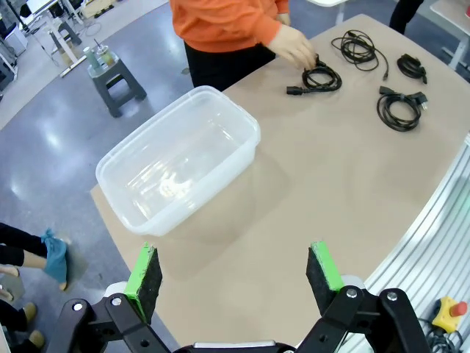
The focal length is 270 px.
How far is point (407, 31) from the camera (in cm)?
209.3
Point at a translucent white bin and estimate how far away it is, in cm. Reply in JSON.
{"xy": [186, 154], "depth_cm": 64.2}
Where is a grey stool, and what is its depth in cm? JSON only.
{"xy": [105, 79], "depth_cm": 169.0}
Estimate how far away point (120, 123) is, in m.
1.95
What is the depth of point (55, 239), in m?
1.46
